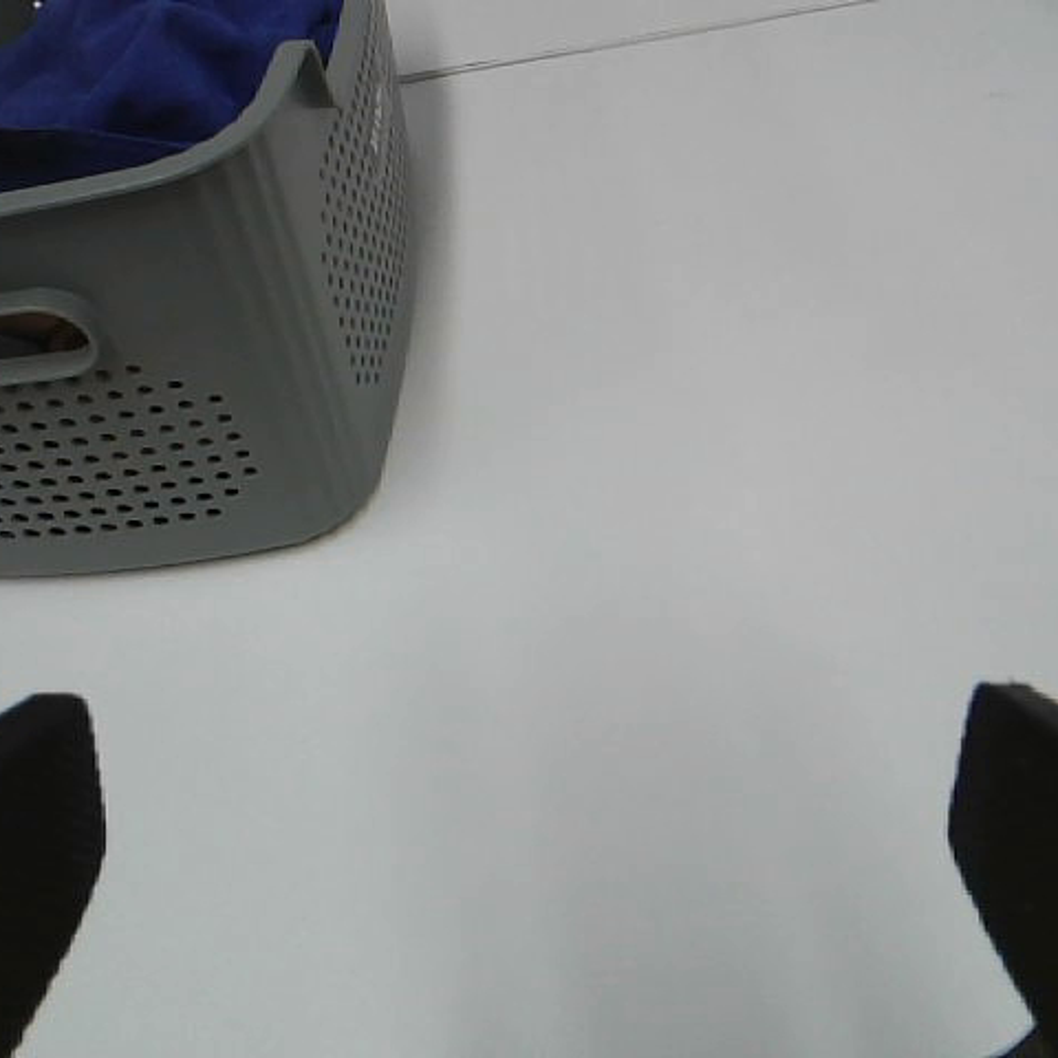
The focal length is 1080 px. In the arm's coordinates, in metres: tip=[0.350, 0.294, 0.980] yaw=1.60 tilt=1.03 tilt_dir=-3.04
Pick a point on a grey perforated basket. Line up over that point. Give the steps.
Grey perforated basket: pixel (157, 422)
Spot straight below the gripper: below the image
Gap right in the image ≈ -0.144 m
Gap up in the image ≈ 0.201 m
Image right, in the arm's axes = (cos(yaw), sin(yaw)) = (cos(1.60), sin(1.60)) = (-0.029, 1.000)
Image up, in the arm's axes = (-sin(yaw), cos(yaw)) = (-1.000, -0.029)
Move = gap right × image right + gap up × image up = -0.144 × (-0.029, 1.000) + 0.201 × (-1.000, -0.029) = (-0.197, -0.150) m
New position = tip + move = (0.350, 0.294) + (-0.197, -0.150) = (0.153, 0.144) m
Distance to move = √((-0.197)² + (-0.150)²) = 0.248 m
Lined up before moving (within 0.02 m)? 0.248 ≥ 0.02, so no
